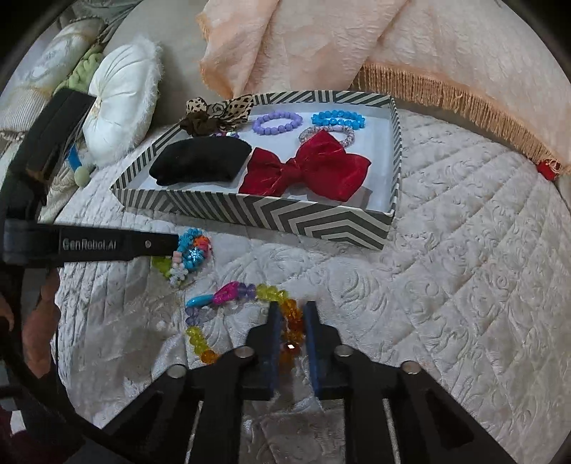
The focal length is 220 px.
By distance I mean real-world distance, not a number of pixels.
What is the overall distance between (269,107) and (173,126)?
0.532 feet

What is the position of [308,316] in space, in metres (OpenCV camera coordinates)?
(0.010, 0.032, 0.106)

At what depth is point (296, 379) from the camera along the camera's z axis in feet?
0.337

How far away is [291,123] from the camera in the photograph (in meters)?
0.248

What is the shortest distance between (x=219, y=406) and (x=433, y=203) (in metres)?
0.192

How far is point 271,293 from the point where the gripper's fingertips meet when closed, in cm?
1.7

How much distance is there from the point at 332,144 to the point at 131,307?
0.220 metres

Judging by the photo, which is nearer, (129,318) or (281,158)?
(129,318)

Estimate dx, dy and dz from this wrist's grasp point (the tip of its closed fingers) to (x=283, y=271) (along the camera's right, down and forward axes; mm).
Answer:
(-4, -25, 15)

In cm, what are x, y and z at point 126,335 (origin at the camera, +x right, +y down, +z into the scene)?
(-13.0, 6.6, 13.4)

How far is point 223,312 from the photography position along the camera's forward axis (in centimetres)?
13.4

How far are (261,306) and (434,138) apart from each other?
27.5 centimetres

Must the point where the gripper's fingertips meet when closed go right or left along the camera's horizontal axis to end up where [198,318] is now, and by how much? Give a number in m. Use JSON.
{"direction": "left", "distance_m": 0.060}

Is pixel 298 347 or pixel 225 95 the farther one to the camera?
pixel 225 95

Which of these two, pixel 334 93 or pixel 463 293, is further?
pixel 334 93

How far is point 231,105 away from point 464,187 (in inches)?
12.31

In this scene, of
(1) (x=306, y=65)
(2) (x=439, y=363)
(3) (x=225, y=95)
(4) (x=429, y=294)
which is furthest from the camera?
(3) (x=225, y=95)

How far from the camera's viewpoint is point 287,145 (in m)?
0.226

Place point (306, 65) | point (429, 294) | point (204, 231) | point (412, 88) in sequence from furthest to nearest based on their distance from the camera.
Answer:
point (306, 65)
point (412, 88)
point (204, 231)
point (429, 294)

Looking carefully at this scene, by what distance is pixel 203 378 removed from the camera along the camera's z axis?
0.066 m

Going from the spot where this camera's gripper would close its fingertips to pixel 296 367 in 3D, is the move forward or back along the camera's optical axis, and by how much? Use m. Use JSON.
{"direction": "back", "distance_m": 0.023}

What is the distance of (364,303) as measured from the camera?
0.399ft

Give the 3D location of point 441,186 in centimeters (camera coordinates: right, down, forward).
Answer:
(14.0, -6.1, 15.8)

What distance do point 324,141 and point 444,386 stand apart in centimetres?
19.9

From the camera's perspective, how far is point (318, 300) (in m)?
0.128

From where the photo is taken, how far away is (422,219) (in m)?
0.144

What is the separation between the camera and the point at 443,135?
8.06 inches
